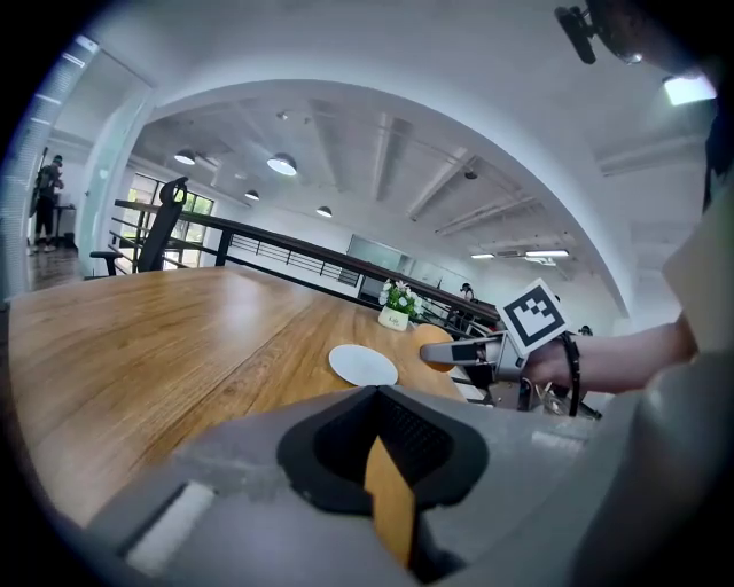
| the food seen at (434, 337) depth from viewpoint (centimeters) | 26.5 |
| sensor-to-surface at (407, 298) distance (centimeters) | 67.2 |
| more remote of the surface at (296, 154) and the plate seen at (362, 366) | surface at (296, 154) |
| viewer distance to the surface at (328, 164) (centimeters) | 366.0 |
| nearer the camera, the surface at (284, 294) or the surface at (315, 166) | surface at (284, 294) |
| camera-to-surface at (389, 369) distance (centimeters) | 37.4 |
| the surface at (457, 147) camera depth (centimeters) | 198.8 |
